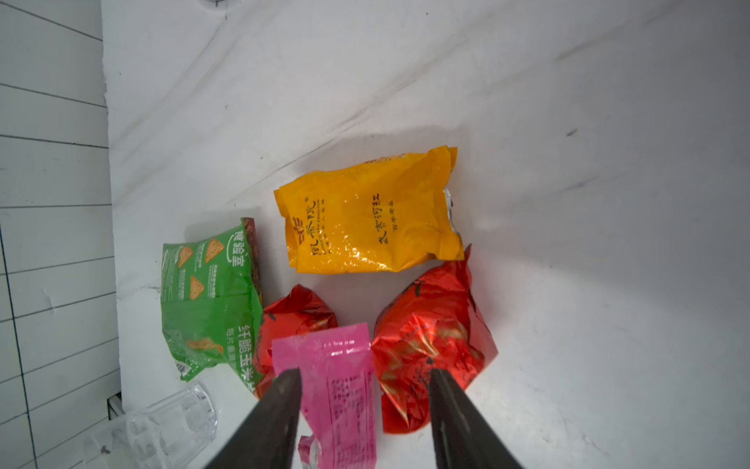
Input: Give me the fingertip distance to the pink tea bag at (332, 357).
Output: About 3.1 cm straight-line.
